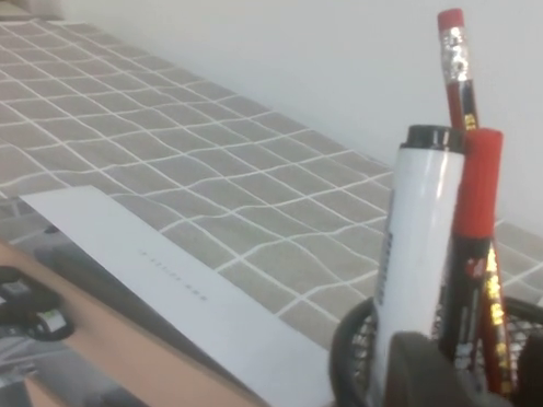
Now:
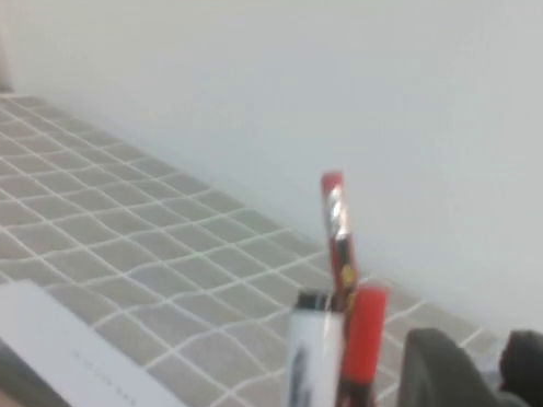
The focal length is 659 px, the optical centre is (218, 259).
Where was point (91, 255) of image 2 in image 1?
[151, 169]
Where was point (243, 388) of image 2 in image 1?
[315, 294]
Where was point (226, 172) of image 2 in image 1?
[287, 93]
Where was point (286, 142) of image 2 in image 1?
[354, 56]
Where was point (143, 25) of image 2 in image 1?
out of view
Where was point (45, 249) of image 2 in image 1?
[104, 163]
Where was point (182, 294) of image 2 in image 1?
[246, 207]
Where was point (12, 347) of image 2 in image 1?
[78, 244]
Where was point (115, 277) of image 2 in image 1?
[177, 190]
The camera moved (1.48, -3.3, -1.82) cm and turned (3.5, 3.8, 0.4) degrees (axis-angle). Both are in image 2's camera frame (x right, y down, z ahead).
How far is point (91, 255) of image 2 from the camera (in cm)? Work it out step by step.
Match in image 1: (151, 169)
Lens distortion: small
With the camera's turn undone = (151, 169) rotated by (-3.5, -3.8, -0.4) degrees = (107, 210)
Disparity in y = 210 - 255 = -45 px
Pixels from centre = 210 - 259 = -49 px
Depth = (focal length * move down - pixels from centre * move ahead) / disparity = (659 * (-3.3) - (-49) * (-1.82)) / (-45) = (-2174.7 - 89.18) / (-45) = -2263.88 / (-45) = 50.3 cm
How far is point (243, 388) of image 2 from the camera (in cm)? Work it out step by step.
Match in image 1: (315, 294)
Lens distortion: small
With the camera's turn undone = (315, 294) rotated by (-3.5, -3.8, -0.4) degrees = (271, 334)
Disparity in y = 334 - 388 = -54 px
Pixels from centre = 334 - 259 = 75 px
Depth = (focal length * move down - pixels from centre * move ahead) / disparity = (659 * (-3.3) - 75 * (-1.82)) / (-54) = (-2174.7 - (-136.5)) / (-54) = -2038.2 / (-54) = 37.7 cm
